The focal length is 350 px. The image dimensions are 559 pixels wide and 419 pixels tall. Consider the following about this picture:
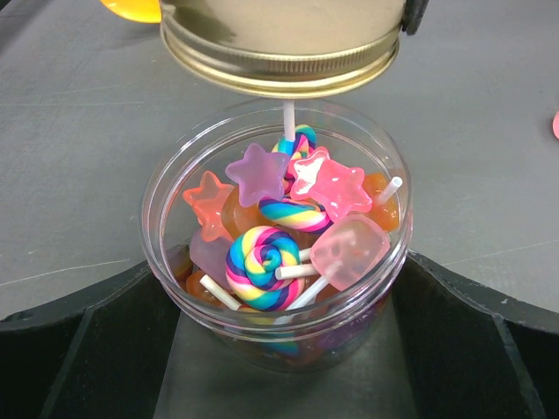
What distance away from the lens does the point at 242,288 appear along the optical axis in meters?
0.107

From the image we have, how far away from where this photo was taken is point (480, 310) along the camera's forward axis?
77mm

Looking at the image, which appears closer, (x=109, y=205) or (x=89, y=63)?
(x=109, y=205)

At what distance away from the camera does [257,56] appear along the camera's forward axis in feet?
0.309

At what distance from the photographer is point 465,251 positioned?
0.148m

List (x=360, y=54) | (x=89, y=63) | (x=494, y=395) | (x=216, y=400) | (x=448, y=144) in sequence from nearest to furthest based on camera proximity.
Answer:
1. (x=494, y=395)
2. (x=360, y=54)
3. (x=216, y=400)
4. (x=448, y=144)
5. (x=89, y=63)

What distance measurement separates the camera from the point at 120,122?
0.228 m

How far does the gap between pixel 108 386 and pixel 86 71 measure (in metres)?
0.260

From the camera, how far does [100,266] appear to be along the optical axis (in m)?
0.167

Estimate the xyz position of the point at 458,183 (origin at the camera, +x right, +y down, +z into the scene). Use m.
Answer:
(0.089, -0.013, 0.169)

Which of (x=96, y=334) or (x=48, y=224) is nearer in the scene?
(x=96, y=334)

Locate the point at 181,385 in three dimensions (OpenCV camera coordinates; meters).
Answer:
(-0.038, 0.068, 0.133)

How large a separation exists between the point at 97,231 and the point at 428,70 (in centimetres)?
21.9

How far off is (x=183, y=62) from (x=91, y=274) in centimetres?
11.4

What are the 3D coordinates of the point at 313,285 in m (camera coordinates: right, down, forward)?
(0.010, 0.022, 0.098)

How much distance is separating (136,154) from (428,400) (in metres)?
0.192

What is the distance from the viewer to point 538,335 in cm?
6.1

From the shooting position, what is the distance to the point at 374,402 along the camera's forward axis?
0.400 feet

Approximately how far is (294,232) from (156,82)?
19.4cm

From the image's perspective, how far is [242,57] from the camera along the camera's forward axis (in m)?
0.095

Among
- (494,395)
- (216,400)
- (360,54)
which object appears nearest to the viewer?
(494,395)

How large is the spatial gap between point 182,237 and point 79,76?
185 mm

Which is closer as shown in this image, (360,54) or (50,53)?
(360,54)
